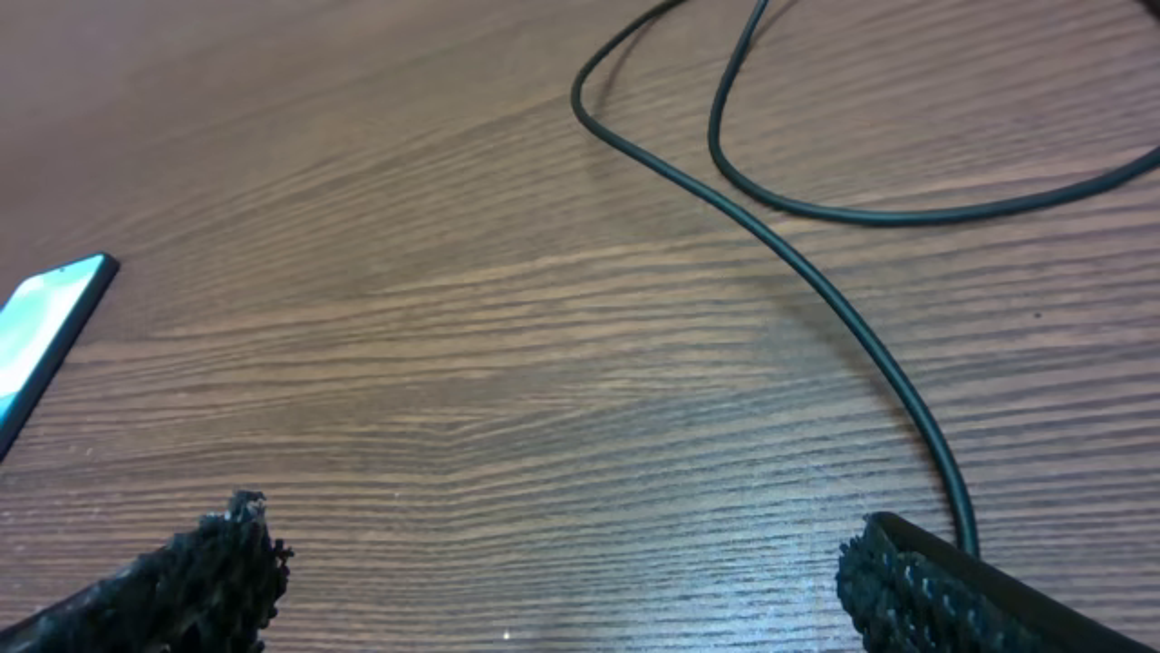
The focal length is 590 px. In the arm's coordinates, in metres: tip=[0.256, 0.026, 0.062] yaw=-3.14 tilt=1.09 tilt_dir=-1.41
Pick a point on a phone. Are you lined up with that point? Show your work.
Phone: pixel (46, 311)
Going straight down, the gripper lands at: (657, 619)
Offset right in the image ≈ -0.350 m
Offset up in the image ≈ 0.178 m
Image right, in the arm's axes = (cos(yaw), sin(yaw)) = (cos(-3.14), sin(-3.14)) = (-1.000, -0.002)
Image up, in the arm's axes = (-sin(yaw), cos(yaw)) = (0.002, -1.000)
Move = offset right · image right + offset up · image up = -0.350 · (-1.000, -0.002) + 0.178 · (0.002, -1.000) = (0.350, -0.177) m
New position = tip + move = (0.256, 0.026) + (0.350, -0.177) = (0.606, -0.151) m
Distance to move = √(0.350² + (-0.177)²) = 0.392 m
Lined up (within 0.02 m)? 0.392 ≥ 0.02, so no
